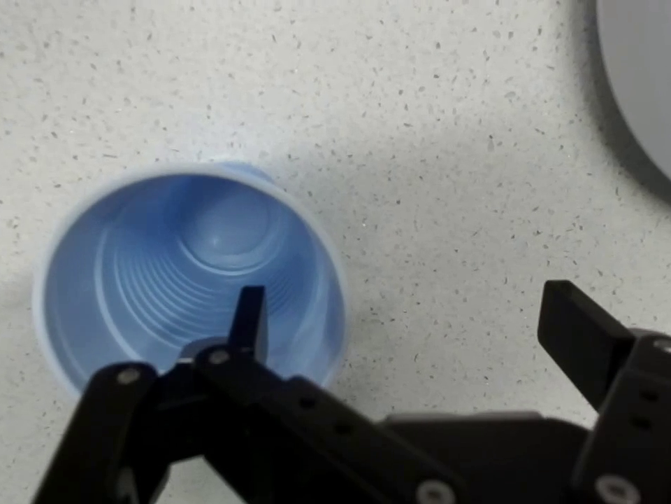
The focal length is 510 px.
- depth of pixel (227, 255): 26.4 centimetres
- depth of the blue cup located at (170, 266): 23.8 centimetres
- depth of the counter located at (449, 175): 26.3 centimetres
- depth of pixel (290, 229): 25.9 centimetres
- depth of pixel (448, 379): 30.5 centimetres
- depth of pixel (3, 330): 26.8 centimetres
